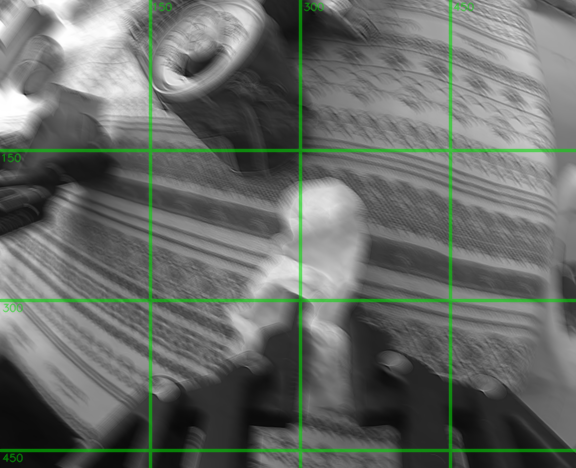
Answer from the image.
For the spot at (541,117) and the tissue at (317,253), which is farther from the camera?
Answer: The spot at (541,117).
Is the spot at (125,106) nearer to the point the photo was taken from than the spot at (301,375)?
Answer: No.
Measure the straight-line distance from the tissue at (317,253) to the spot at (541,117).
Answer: 17.4 cm.
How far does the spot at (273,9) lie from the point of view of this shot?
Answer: 13.7 cm.
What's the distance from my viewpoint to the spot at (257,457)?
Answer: 11.3 cm.
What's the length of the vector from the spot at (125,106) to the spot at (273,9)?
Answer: 14.1 cm.
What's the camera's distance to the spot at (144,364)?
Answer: 13.9 cm.
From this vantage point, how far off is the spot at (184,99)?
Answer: 9.0 cm.
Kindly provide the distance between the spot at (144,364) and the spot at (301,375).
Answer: 10.4 cm.
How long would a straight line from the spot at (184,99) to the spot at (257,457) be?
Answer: 14.9 cm.
